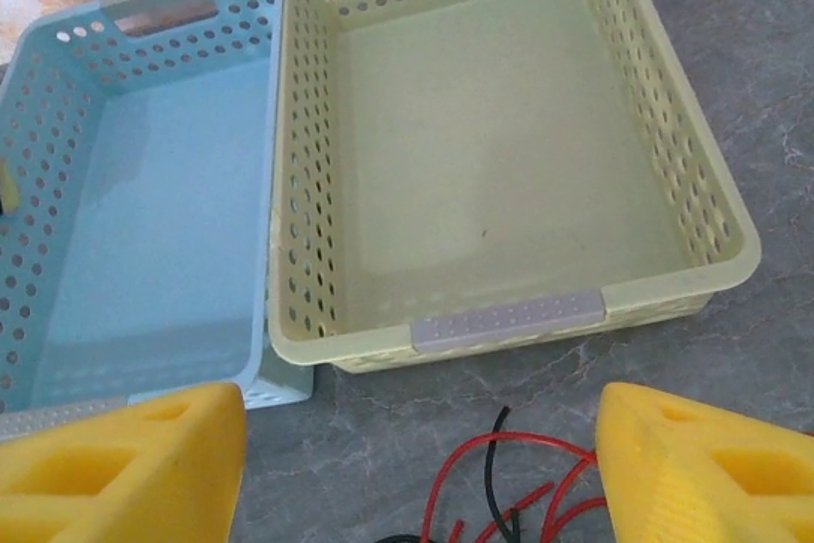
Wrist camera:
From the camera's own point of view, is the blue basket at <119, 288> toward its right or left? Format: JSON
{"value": "left"}
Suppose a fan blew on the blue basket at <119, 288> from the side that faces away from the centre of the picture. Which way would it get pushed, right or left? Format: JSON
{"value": "right"}
